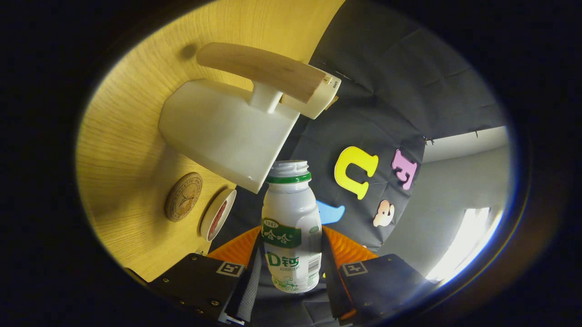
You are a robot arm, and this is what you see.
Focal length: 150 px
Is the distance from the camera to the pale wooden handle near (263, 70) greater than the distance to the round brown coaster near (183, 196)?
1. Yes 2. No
2
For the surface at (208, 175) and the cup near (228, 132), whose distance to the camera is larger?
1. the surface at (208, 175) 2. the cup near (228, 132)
1
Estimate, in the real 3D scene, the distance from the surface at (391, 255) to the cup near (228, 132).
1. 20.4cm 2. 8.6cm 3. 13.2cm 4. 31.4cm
3
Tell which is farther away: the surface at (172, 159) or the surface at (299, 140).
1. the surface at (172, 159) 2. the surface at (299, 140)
2
